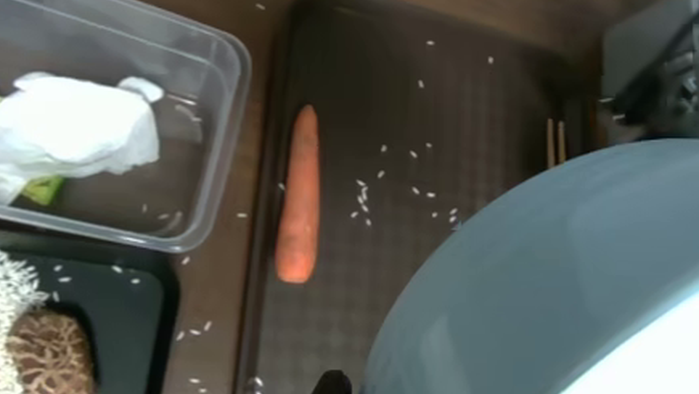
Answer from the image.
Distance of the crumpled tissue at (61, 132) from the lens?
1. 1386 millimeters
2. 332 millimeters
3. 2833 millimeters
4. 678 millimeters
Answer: 2.
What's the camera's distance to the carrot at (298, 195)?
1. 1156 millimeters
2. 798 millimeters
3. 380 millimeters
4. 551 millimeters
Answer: 3.
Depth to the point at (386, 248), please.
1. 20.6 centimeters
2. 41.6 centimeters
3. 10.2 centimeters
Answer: 2.
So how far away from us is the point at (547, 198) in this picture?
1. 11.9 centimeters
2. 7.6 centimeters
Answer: 2.
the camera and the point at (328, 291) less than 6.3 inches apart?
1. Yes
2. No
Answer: 2.
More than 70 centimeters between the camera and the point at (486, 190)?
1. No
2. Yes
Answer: 1.
